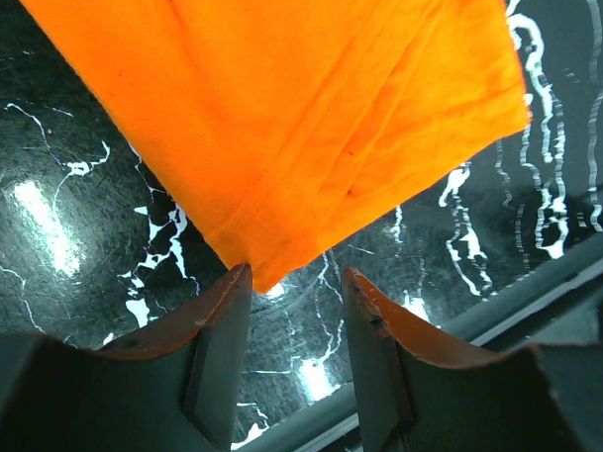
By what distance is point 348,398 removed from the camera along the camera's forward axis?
0.675 ft

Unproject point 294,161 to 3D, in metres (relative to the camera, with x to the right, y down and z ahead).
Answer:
(-0.003, -0.025, 0.150)

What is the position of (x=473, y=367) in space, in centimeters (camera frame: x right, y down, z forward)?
(1.9, 1.5, 4.1)

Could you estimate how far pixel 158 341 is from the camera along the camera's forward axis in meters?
0.077

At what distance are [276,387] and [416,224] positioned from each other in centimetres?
10.6

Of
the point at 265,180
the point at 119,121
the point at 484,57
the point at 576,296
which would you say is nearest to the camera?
the point at 119,121

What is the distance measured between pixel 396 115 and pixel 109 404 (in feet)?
0.504

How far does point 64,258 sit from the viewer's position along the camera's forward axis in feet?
0.464

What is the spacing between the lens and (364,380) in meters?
0.106

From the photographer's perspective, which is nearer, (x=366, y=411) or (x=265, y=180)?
(x=366, y=411)

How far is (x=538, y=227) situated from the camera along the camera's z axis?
0.743 feet

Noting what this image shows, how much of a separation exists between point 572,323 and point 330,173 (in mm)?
217

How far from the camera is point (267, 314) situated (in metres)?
0.176

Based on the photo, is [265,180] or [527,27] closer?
[265,180]

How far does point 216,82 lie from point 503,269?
7.40 inches

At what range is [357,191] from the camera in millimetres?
168

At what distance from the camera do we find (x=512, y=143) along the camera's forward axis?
0.672ft

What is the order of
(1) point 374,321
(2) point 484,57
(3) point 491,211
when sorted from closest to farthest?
1. (1) point 374,321
2. (2) point 484,57
3. (3) point 491,211

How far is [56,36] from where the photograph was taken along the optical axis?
0.115 m

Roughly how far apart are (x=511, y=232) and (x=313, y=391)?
142mm

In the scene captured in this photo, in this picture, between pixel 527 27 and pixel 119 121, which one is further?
pixel 527 27

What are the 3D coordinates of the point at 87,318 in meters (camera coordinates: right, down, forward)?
(-0.084, 0.036, 0.149)

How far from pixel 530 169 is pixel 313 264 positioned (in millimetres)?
136
